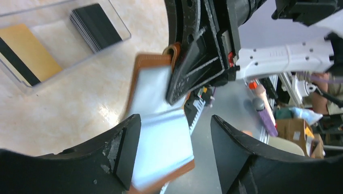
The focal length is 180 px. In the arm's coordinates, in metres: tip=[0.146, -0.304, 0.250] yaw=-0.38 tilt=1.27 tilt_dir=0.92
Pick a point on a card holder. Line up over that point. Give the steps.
Card holder: at (160, 129)
Going straight down, the gripper lands at: (89, 135)
Offset right in the image ~ 0.024 m
Offset up in the image ~ -0.002 m
Image right, in the arm's axes = (cos(yaw), sin(yaw)) = (cos(-0.38), sin(-0.38)) = (0.929, -0.371)
Image up, in the arm's axes = (-sin(yaw), cos(yaw)) = (0.371, 0.929)
Move = offset right * image right + offset up * image up = 0.024 * (0.929, -0.371) + (-0.002) * (0.371, 0.929) = (0.022, -0.011) m
Goal = tip + move = (0.146, -0.304) + (0.022, -0.011) = (0.168, -0.315) m
Distance to move = sqrt(0.022**2 + (-0.011)**2) = 0.025 m
Lined up to begin with (within 0.02 m)? 0.025 >= 0.02, so no
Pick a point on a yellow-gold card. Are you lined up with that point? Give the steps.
Yellow-gold card: at (26, 52)
Going straight down, the gripper lands at: (89, 135)
Offset right in the image ~ -0.114 m
Offset up in the image ~ 0.108 m
Image right, in the arm's axes = (cos(yaw), sin(yaw)) = (cos(-0.38), sin(-0.38)) = (0.929, -0.371)
Image up, in the arm's axes = (-sin(yaw), cos(yaw)) = (0.371, 0.929)
Move = offset right * image right + offset up * image up = -0.114 * (0.929, -0.371) + 0.108 * (0.371, 0.929) = (-0.066, 0.143) m
Goal = tip + move = (0.146, -0.304) + (-0.066, 0.143) = (0.080, -0.161) m
Distance to move = sqrt((-0.066)**2 + 0.143**2) = 0.157 m
Lined up (within 0.02 m)? 0.157 >= 0.02, so no
